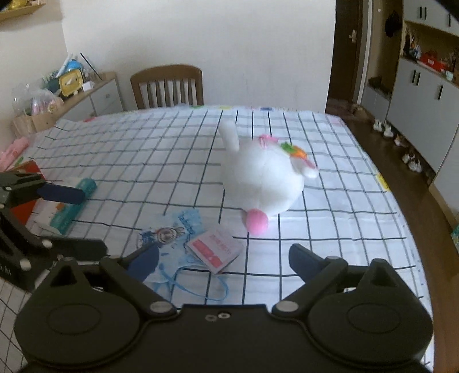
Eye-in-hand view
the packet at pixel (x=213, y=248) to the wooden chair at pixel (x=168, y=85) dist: 112.9 cm
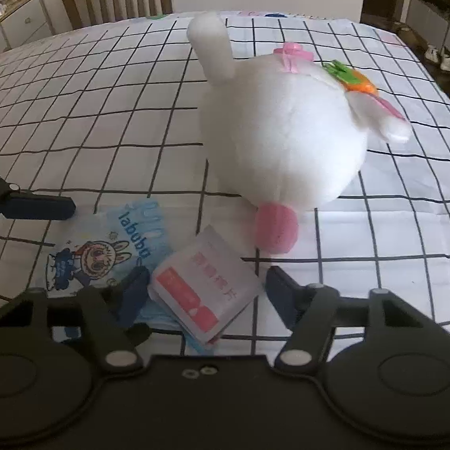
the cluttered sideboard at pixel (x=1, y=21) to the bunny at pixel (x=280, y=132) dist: 106.5 cm
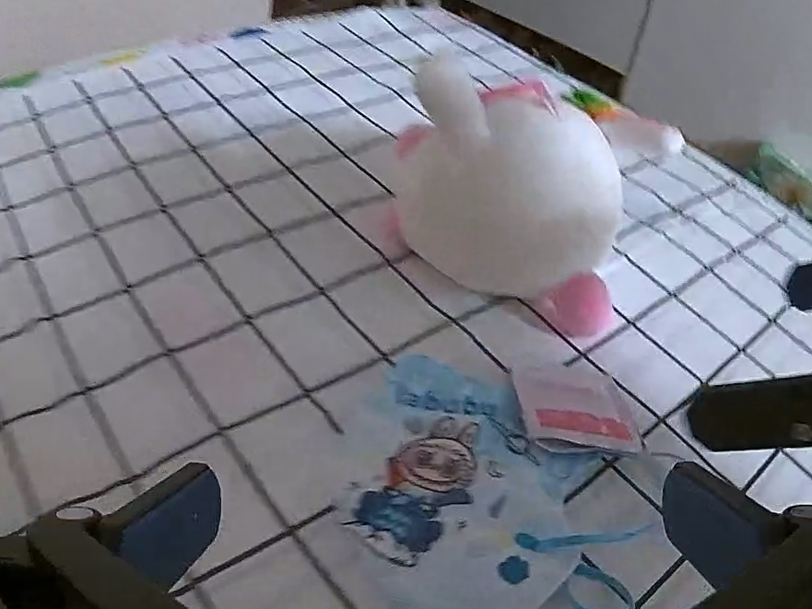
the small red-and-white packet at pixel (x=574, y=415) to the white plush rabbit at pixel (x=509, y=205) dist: 8.8 cm
